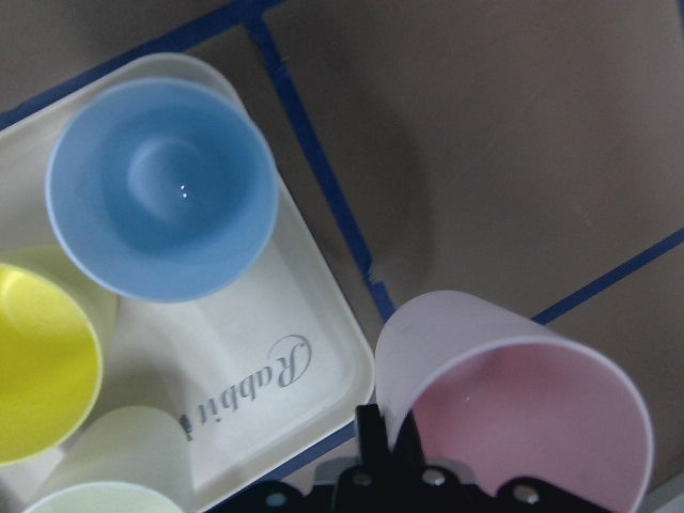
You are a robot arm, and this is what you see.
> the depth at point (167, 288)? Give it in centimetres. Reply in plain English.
About 19.0 centimeters.
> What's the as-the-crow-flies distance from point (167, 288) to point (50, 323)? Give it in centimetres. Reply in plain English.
Around 10.2 centimeters, point to point.
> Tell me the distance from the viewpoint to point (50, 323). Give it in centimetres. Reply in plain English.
Depth: 24.9 centimeters.
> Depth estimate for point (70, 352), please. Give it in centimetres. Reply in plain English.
Somewhere near 24.9 centimeters.
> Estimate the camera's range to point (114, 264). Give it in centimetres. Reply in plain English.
About 18.8 centimeters from the camera.
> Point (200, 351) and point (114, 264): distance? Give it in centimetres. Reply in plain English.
I'd say 9.8 centimeters.
